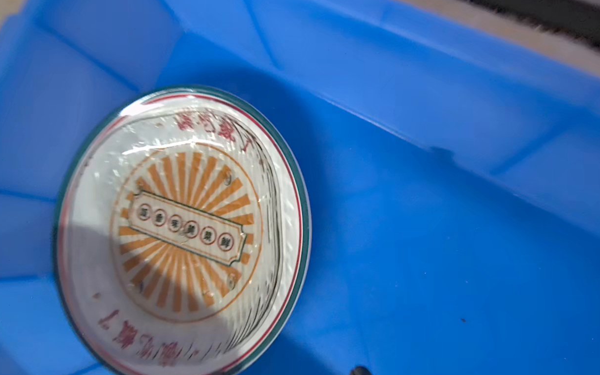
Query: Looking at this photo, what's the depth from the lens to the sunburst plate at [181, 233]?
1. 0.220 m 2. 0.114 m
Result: 1
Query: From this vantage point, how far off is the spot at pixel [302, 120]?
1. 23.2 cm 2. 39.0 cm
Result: 1
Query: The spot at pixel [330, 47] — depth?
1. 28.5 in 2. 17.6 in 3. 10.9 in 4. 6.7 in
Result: 4
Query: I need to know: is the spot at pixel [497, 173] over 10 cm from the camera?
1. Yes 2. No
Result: 1
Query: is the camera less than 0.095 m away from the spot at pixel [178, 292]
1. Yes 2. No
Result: 2
